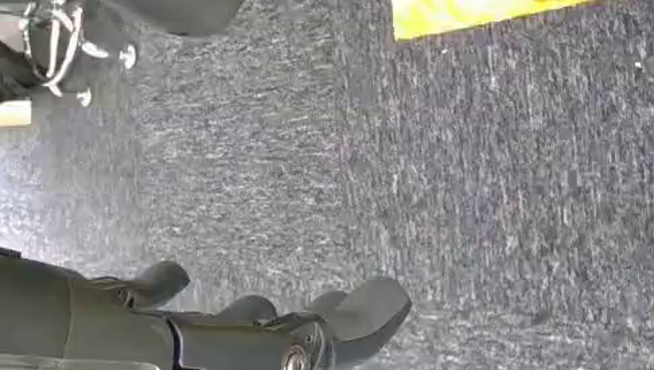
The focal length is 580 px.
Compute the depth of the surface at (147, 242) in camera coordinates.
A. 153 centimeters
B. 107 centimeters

B

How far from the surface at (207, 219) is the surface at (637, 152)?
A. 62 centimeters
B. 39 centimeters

A

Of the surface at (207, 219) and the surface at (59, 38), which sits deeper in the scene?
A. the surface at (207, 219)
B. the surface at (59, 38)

B

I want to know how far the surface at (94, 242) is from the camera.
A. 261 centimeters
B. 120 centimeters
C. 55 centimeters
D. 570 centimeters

B

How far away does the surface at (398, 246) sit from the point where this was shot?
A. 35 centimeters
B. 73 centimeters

B

